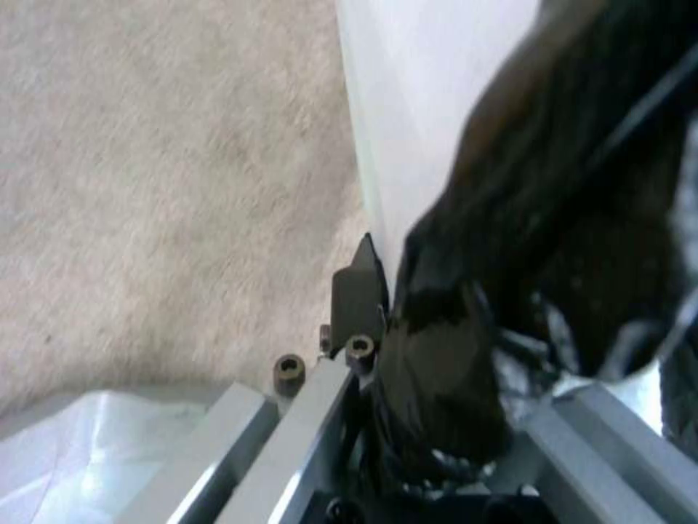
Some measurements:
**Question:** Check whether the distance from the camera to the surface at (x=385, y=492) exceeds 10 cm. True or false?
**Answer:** false

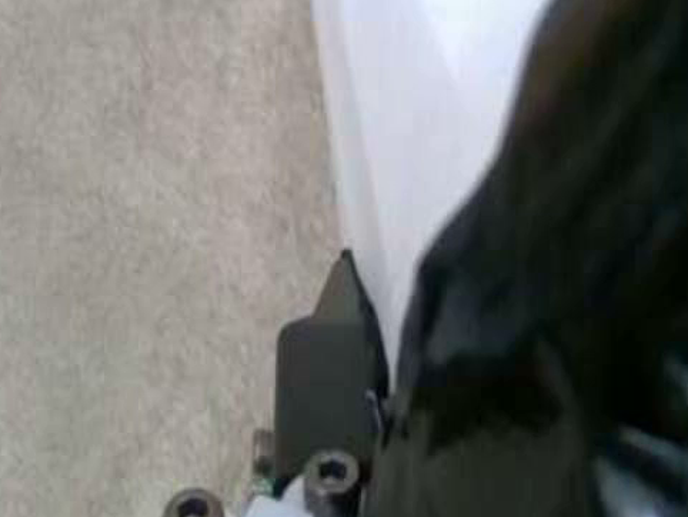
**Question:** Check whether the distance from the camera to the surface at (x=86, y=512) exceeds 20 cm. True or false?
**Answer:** true

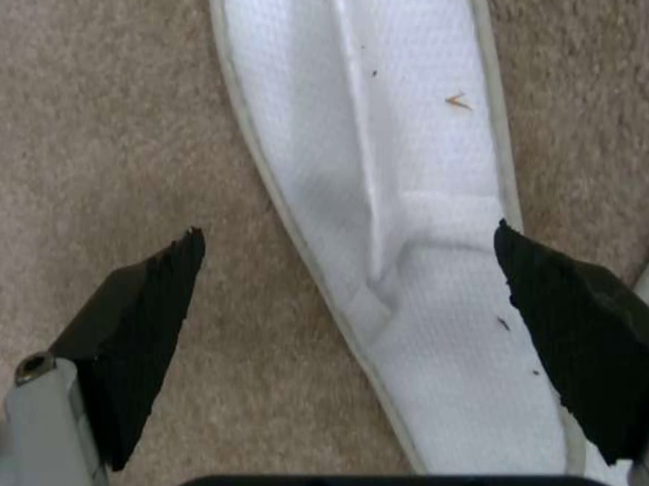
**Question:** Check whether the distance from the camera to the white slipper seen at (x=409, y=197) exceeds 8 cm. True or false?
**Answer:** true

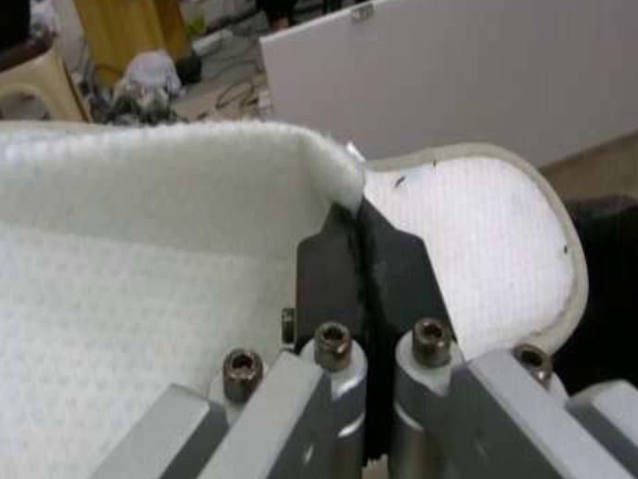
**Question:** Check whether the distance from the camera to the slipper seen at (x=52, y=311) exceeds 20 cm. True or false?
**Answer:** false

